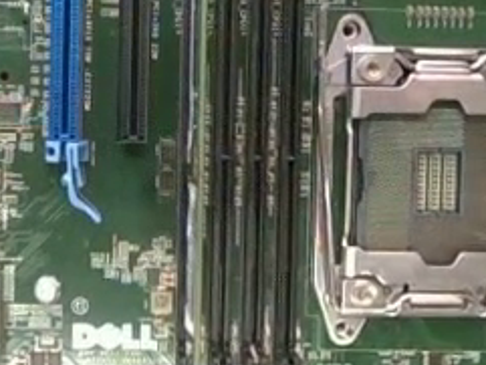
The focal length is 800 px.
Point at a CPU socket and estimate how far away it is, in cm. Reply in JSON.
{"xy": [442, 222], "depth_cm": 24.8}
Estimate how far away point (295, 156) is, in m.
0.246
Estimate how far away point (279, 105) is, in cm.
24.6
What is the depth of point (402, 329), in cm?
25.1
